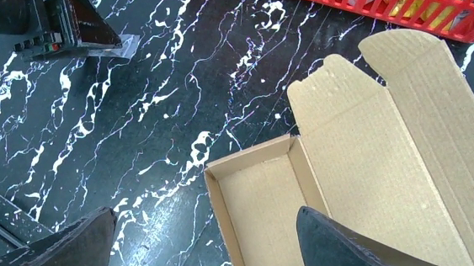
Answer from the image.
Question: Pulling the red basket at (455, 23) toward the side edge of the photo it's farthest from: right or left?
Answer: left

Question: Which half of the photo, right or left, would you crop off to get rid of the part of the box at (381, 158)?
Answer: right

